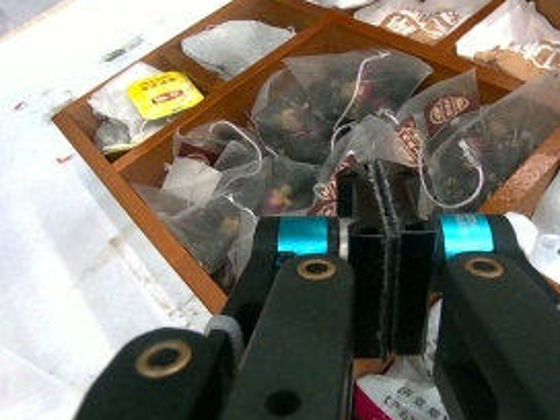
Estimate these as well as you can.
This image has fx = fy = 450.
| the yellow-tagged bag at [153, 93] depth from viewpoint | 21.4 cm. |
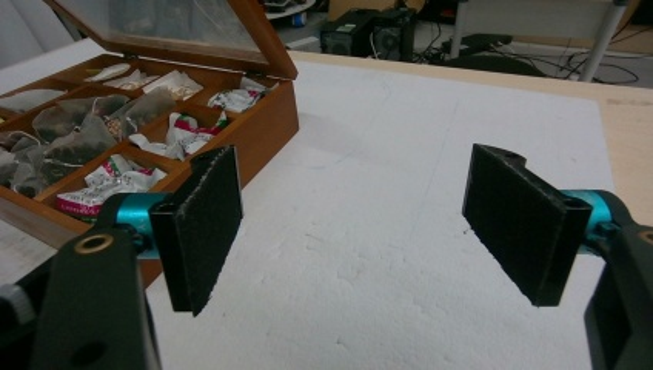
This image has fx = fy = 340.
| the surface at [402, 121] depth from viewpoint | 32.5 cm. |
